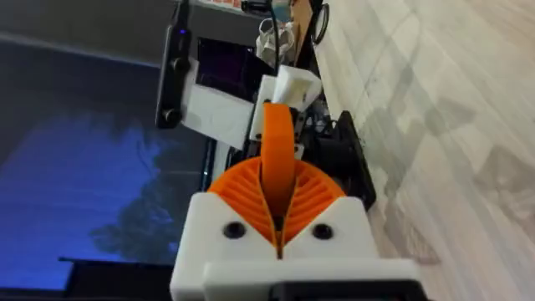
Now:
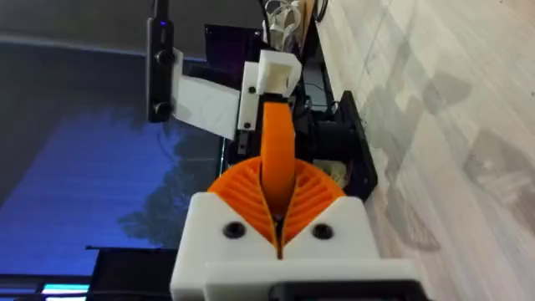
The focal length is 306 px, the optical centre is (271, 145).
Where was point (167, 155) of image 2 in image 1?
[147, 166]
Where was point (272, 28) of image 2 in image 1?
[265, 46]
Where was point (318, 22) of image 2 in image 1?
[315, 45]
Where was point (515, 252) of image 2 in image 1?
[518, 264]
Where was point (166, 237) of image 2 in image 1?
[141, 251]
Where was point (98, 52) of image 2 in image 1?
[83, 56]
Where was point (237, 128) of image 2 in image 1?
[248, 138]
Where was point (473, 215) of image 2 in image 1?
[476, 230]
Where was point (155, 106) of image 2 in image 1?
[166, 112]
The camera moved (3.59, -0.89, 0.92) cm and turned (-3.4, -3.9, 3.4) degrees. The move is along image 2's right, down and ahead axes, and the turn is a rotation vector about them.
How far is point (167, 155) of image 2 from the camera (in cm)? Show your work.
In image 1: (147, 166)
Lens distortion: small
Corrected for the turn = (147, 166) rotated by (3.4, 3.9, -3.4) degrees = (172, 154)
Shift in x = 172 - 167 = 5 px, too small to triangulate
Estimated depth ≈ 250.4 cm
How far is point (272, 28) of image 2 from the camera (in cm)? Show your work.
In image 1: (265, 46)
Lens distortion: small
Corrected for the turn = (265, 46) rotated by (3.4, 3.9, -3.4) degrees = (279, 25)
Shift in x = 279 - 272 = 7 px, too small to triangulate
Estimated depth ≈ 139.6 cm
